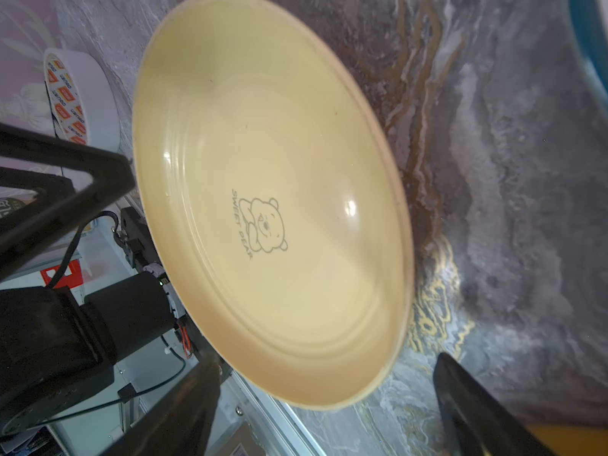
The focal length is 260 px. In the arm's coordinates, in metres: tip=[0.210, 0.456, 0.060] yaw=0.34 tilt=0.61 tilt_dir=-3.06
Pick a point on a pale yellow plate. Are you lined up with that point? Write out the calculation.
Pale yellow plate: at (271, 186)
Spot straight below the gripper: (369, 312)
Gap right in the picture ≈ -0.066 m
Gap up in the picture ≈ 0.051 m
Picture right, in the arm's axes = (cos(yaw), sin(yaw)) = (cos(0.34), sin(0.34)) = (0.943, 0.333)
Picture up, in the arm's axes = (-sin(yaw), cos(yaw)) = (-0.333, 0.943)
Move = gap right × picture right + gap up × picture up = -0.066 × (0.943, 0.333) + 0.051 × (-0.333, 0.943) = (-0.079, 0.026) m
Goal = tip + move = (0.210, 0.456) + (-0.079, 0.026) = (0.131, 0.482) m
Length of the move = √((-0.079)² + 0.026²) = 0.083 m
Lined up (within 0.02 m)? 0.083 ≥ 0.02, so no
